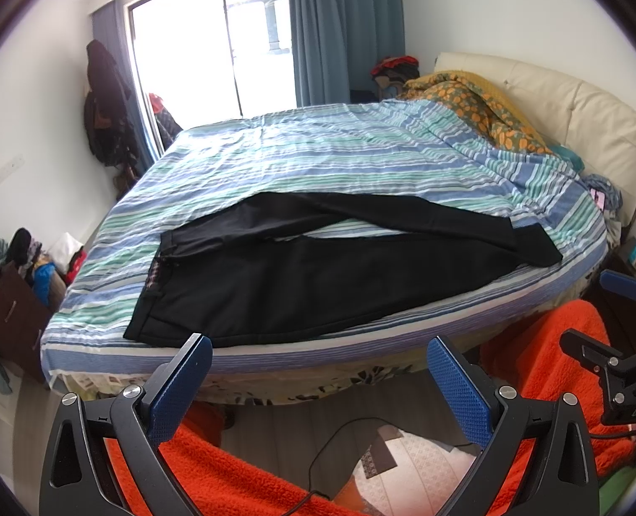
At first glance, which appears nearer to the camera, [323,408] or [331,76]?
[323,408]

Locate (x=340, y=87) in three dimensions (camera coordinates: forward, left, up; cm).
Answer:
(231.8, -23.1, 179.9)

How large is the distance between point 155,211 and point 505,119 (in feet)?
4.671

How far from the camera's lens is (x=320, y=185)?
2.459ft

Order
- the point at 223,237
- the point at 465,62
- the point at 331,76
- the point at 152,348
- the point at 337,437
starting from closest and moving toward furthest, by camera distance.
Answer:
1. the point at 152,348
2. the point at 223,237
3. the point at 337,437
4. the point at 465,62
5. the point at 331,76

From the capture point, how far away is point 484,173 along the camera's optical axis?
2.449 feet

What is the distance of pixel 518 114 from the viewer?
0.742 meters

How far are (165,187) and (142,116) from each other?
2068 millimetres

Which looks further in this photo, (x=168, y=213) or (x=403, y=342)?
(x=168, y=213)

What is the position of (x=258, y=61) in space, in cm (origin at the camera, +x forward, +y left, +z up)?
(253.2, 75.4, 248.8)

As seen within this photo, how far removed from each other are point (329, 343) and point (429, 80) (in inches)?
65.58

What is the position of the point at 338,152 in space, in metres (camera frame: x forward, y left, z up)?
(0.962, -0.082, 0.413)

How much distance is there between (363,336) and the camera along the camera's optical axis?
368mm

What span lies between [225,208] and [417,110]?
3.697 ft

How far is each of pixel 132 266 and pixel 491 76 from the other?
1.721 meters

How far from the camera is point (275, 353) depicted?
356 millimetres

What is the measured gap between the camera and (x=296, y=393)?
1.602 ft

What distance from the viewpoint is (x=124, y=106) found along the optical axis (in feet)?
5.827

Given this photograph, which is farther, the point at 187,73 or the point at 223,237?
the point at 187,73

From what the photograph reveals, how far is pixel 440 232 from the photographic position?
1.642ft

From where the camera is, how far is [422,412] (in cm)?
67.4

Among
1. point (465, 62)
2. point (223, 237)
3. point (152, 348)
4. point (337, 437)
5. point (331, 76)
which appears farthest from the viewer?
point (331, 76)

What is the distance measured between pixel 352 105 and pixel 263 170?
1.073 meters
